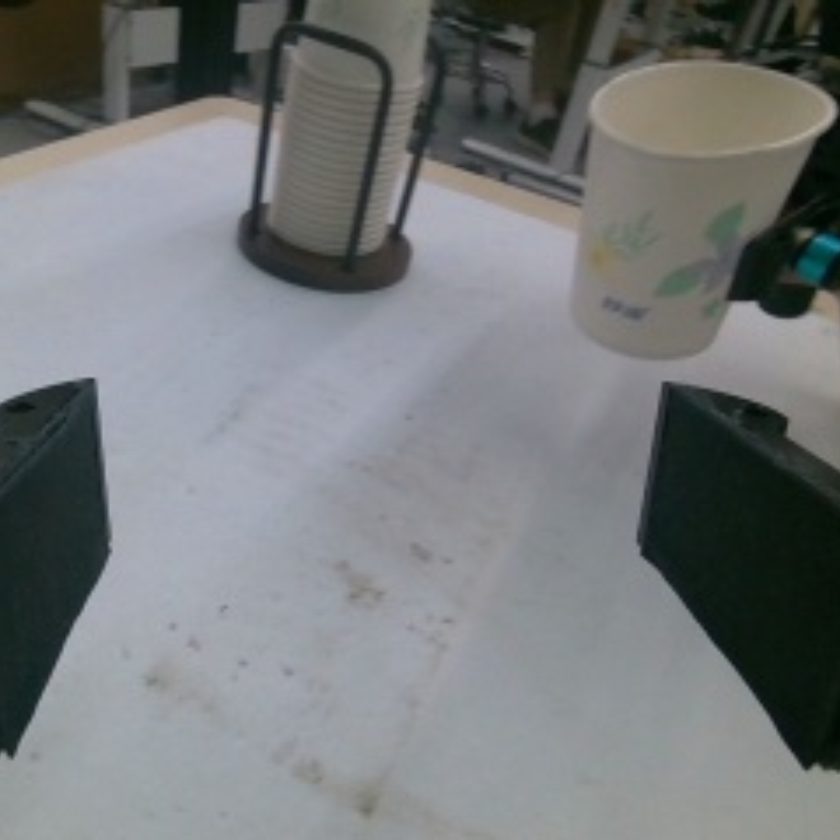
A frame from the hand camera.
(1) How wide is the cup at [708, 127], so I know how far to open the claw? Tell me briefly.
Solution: I'd estimate 0.06 meters.
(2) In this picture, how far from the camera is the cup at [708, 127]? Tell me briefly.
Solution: About 0.25 meters.
